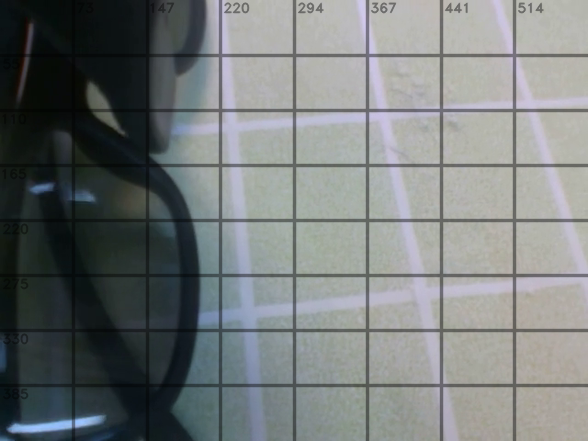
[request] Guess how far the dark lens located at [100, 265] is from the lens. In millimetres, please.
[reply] 129
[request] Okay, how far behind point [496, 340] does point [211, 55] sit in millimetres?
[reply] 23
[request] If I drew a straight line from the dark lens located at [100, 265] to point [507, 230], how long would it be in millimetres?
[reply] 100
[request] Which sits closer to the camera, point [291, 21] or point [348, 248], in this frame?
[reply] point [348, 248]
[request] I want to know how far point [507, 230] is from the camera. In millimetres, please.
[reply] 142
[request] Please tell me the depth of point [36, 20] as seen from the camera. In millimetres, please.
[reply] 61
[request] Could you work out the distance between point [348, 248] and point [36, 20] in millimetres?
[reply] 92
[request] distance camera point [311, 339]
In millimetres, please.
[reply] 129
